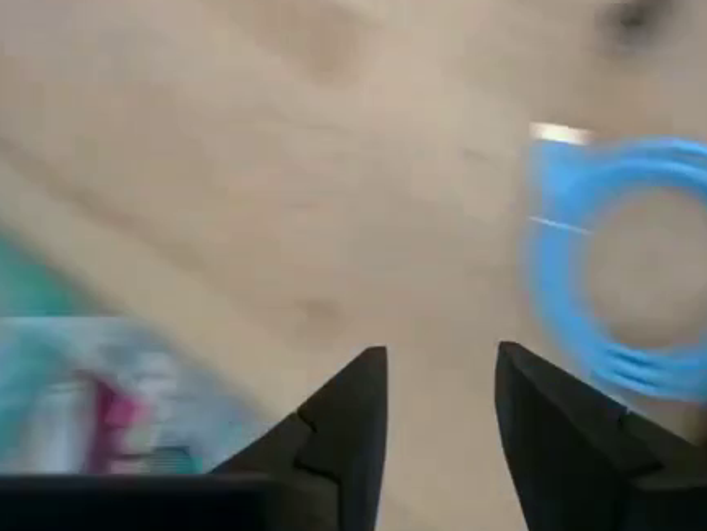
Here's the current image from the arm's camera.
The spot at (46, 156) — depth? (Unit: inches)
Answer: 14.4
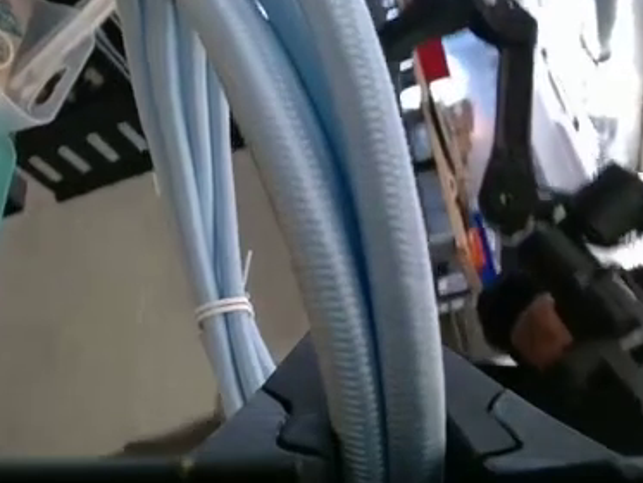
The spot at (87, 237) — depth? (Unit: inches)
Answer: 34.7
